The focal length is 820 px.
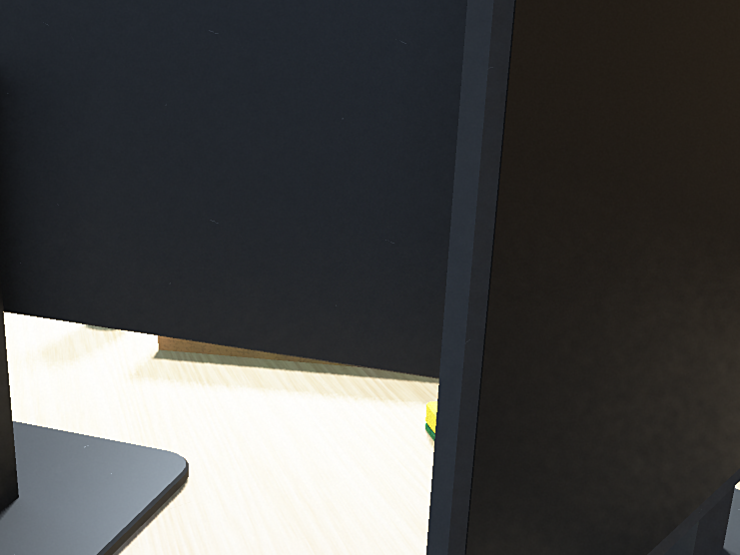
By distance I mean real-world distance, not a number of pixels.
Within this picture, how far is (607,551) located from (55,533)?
32.8 cm

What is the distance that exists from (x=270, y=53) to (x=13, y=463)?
30.9 cm

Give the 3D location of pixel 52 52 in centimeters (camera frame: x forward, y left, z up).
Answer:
(44.0, 17.0, 12.1)

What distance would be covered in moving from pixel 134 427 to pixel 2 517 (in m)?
0.151

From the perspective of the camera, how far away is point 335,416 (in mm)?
683

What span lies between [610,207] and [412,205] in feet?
0.488

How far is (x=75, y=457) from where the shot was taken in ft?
1.900

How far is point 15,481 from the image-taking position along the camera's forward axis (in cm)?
52.2

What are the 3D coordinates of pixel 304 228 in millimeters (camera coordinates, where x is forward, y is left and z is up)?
(426, 34, 26)

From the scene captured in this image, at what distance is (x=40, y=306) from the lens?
1.594ft

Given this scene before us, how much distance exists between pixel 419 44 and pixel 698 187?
0.472 feet

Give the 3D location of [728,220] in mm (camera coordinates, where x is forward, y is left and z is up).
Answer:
(355, -156, 25)

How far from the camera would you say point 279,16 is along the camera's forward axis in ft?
1.314

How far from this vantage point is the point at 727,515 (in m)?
0.499

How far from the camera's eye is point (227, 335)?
1.493 feet

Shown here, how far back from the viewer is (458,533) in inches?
9.68

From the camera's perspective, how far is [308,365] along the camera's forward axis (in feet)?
2.579

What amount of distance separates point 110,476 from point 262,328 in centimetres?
19.3
